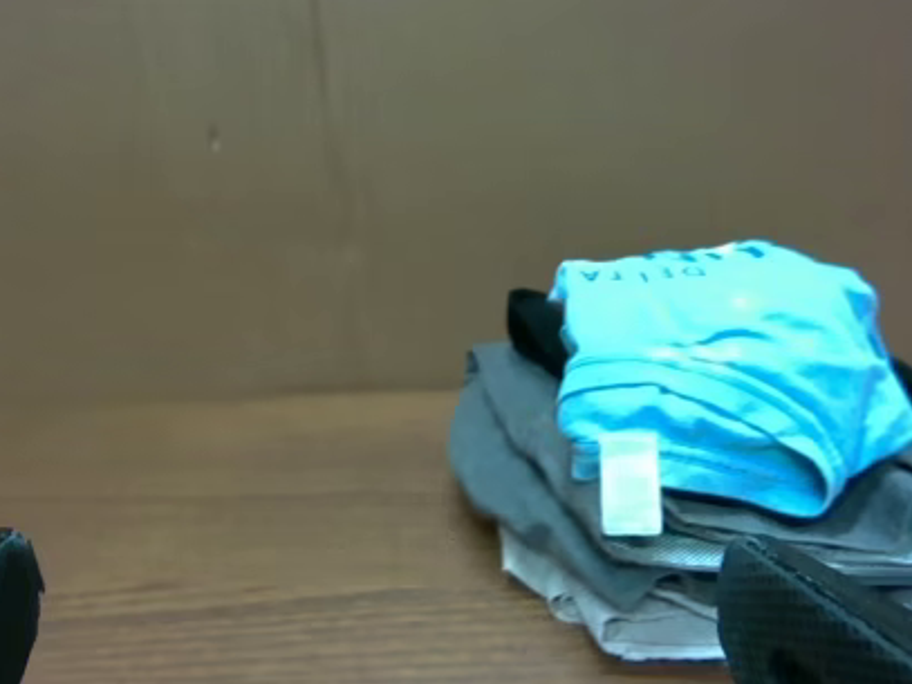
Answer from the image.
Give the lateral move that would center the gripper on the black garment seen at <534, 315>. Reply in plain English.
4.2 inches to the right to line up with the black garment seen at <534, 315>.
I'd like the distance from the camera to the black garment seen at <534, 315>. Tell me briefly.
19.8 inches from the camera.
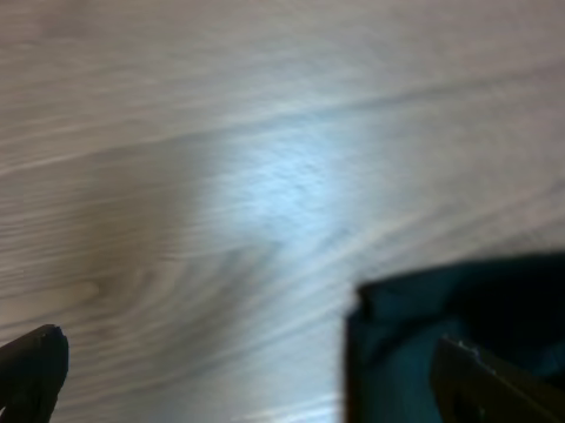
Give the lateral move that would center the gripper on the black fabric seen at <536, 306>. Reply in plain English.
8.1 inches to the right to line up with the black fabric seen at <536, 306>.
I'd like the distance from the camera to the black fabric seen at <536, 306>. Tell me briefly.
10.8 inches from the camera.
